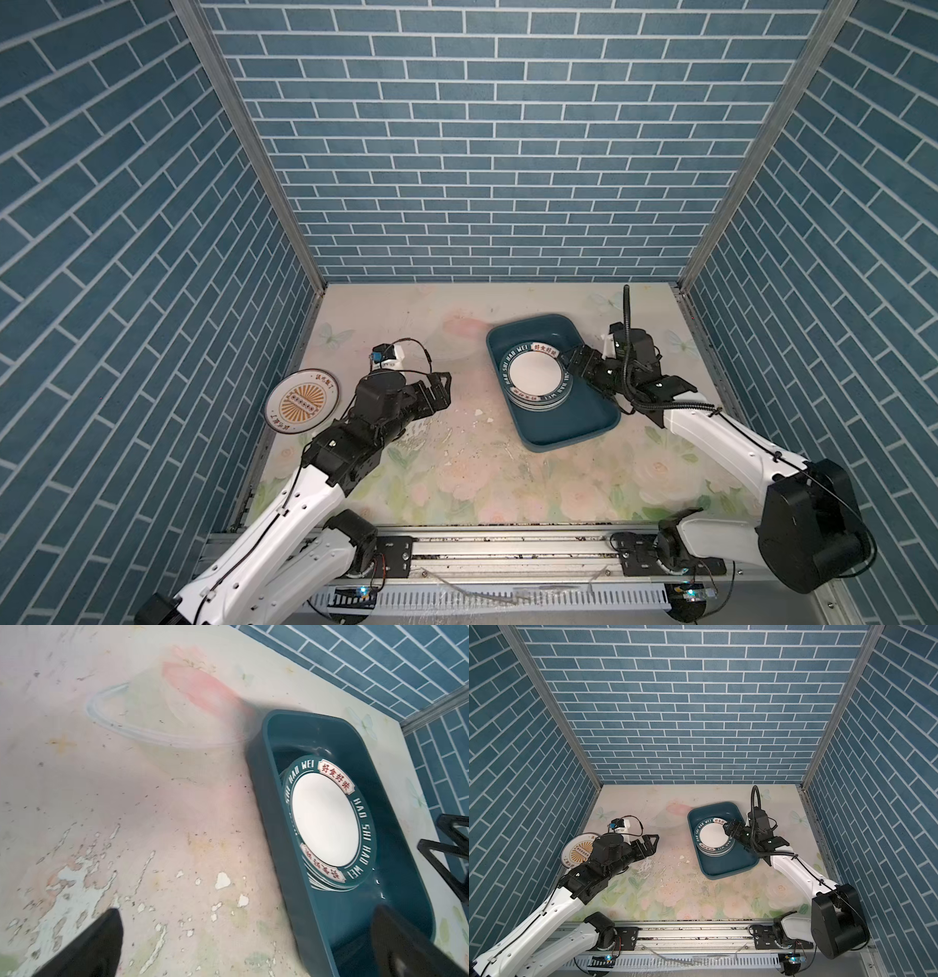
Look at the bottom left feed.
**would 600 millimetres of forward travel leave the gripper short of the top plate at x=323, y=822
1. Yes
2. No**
2

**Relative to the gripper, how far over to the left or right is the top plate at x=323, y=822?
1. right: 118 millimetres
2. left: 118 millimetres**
1

